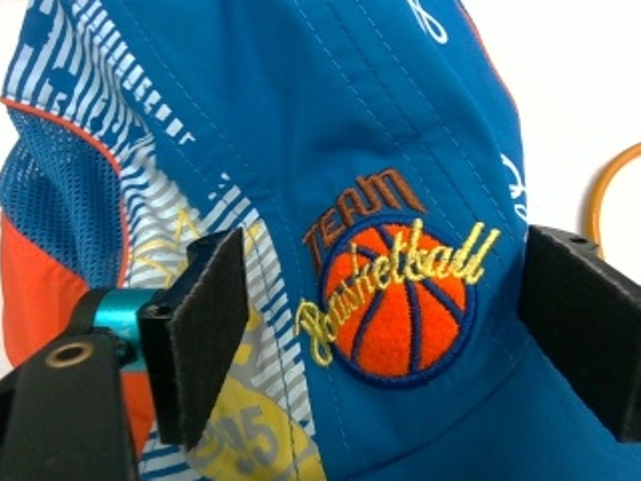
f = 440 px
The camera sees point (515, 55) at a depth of 0.231 m.
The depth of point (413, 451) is 0.112 m.
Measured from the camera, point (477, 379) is 0.090 m away.
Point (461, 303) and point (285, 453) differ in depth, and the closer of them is point (461, 303).
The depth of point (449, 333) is 0.098 m.
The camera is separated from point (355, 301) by 0.117 m.
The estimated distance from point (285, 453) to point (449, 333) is 0.056 m.
